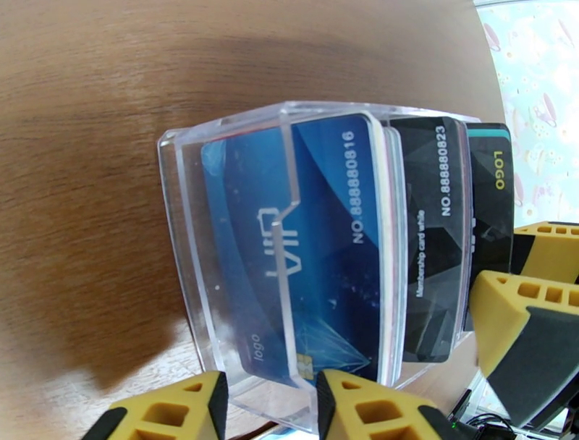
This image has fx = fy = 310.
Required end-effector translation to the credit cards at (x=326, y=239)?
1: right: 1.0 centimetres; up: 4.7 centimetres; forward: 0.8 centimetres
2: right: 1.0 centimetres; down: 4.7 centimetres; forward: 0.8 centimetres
1
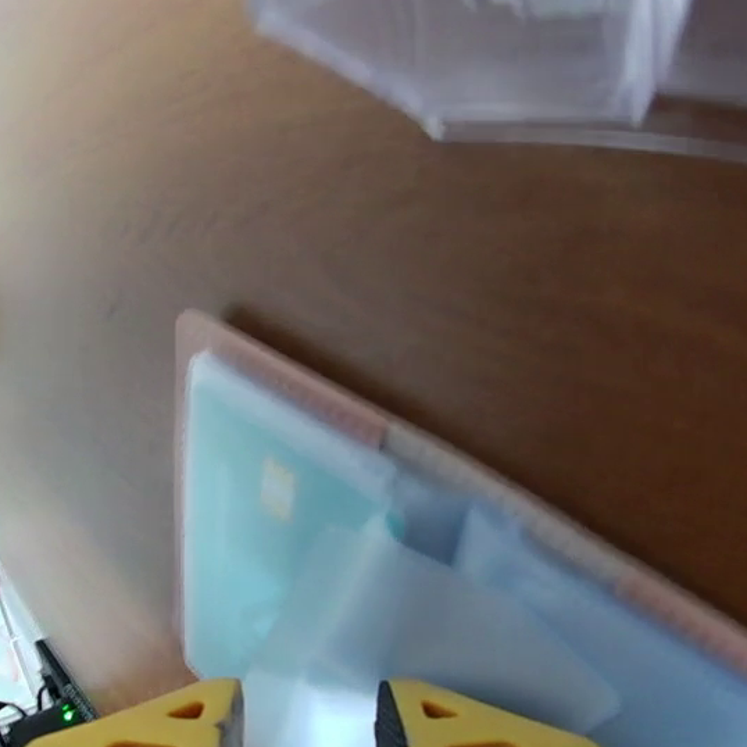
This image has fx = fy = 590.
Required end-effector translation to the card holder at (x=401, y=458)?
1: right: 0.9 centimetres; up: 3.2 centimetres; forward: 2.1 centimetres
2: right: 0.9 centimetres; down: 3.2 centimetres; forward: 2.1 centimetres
1
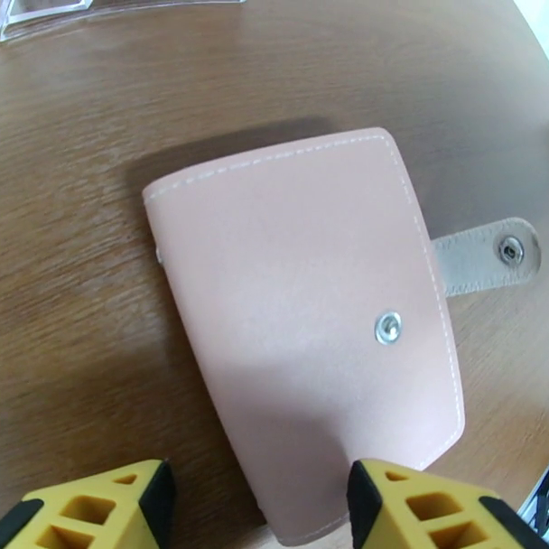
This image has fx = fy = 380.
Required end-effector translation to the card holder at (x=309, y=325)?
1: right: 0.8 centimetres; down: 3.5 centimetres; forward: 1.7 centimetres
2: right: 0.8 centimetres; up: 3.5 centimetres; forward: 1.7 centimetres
2
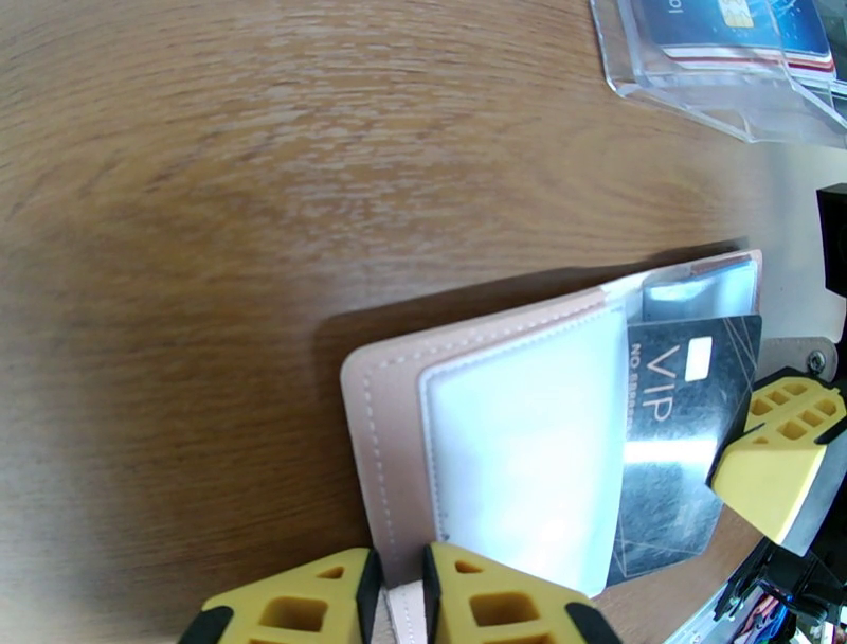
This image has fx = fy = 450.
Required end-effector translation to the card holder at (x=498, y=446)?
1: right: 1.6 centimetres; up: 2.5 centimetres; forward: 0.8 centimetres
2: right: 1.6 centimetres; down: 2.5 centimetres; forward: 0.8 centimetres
1
